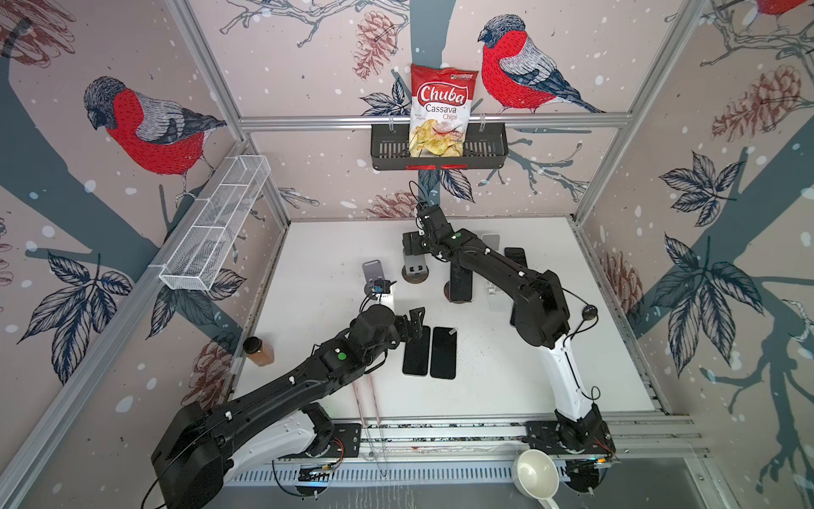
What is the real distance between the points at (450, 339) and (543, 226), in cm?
61.6
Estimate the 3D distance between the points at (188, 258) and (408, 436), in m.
0.677
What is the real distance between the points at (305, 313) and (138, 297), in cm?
44.2
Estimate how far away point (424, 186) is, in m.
1.173
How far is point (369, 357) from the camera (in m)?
0.614
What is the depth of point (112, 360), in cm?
53.2
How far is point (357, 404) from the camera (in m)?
0.803
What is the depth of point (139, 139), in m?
0.641
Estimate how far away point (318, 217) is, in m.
1.276
